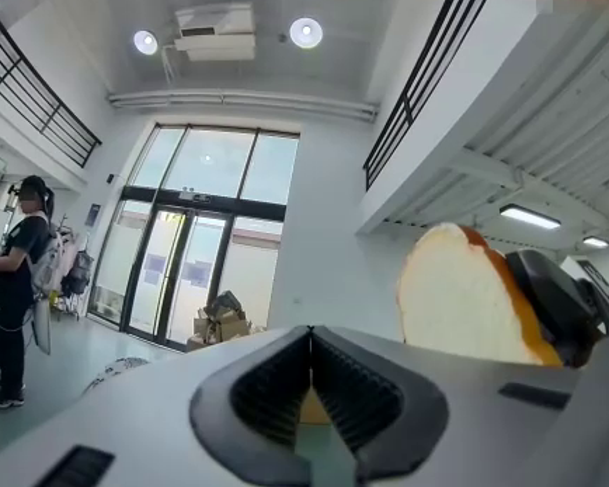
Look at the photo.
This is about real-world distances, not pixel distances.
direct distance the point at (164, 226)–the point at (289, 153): 2.73 m.
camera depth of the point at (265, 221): 3.59 m.
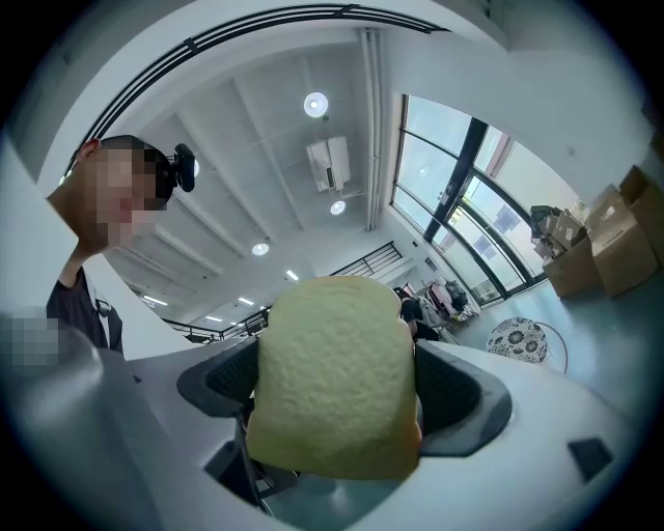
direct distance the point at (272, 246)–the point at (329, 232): 2.52 m.
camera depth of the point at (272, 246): 6.49 m.
